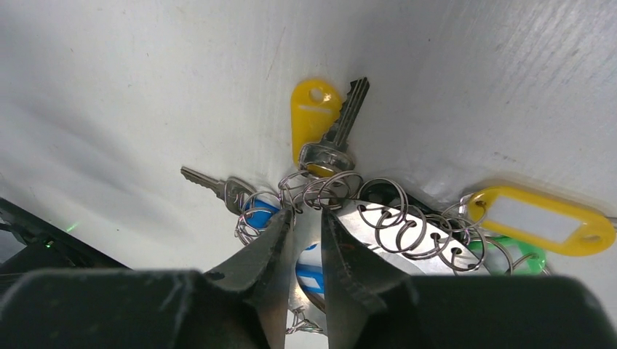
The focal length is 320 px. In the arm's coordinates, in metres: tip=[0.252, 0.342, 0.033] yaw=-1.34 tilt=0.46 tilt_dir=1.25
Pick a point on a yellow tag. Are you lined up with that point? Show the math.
Yellow tag: at (570, 230)
Going straight down, the gripper lands at: (312, 205)
Error right in the image ~ 0.104 m
Error up in the image ~ 0.016 m (measured in the arm's xy plane; from this camera angle, the point appears below the landing spot)
Image right, in the arm's axes = (cos(yaw), sin(yaw)) = (cos(-1.34), sin(-1.34)) = (0.229, -0.973)
Image up, in the arm's axes = (-sin(yaw), cos(yaw)) = (0.973, 0.229)
Move = error right * image right + error up * image up = 0.104 * (0.229, -0.973) + 0.016 * (0.973, 0.229) = (0.039, -0.098) m
Goal = tip + move = (0.252, 0.342) + (0.039, -0.098) = (0.291, 0.244) m
Length of the move = sqrt(0.039**2 + (-0.098)**2) = 0.105 m
Lined up (within 0.02 m)? 0.105 >= 0.02, so no
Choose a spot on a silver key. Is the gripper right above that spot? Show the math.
Silver key: at (230, 189)
Going straight down, the gripper lands at: (312, 205)
Error right in the image ~ -0.053 m
Error up in the image ~ -0.011 m (measured in the arm's xy plane; from this camera angle, the point appears above the landing spot)
Image right, in the arm's axes = (cos(yaw), sin(yaw)) = (cos(-1.34), sin(-1.34)) = (0.229, -0.973)
Image up, in the arm's axes = (-sin(yaw), cos(yaw)) = (0.973, 0.229)
Move = error right * image right + error up * image up = -0.053 * (0.229, -0.973) + (-0.011) * (0.973, 0.229) = (-0.023, 0.049) m
Goal = tip + move = (0.252, 0.342) + (-0.023, 0.049) = (0.229, 0.391) m
Length of the move = sqrt((-0.023)**2 + 0.049**2) = 0.054 m
Lined up (within 0.02 m)? 0.054 >= 0.02, so no
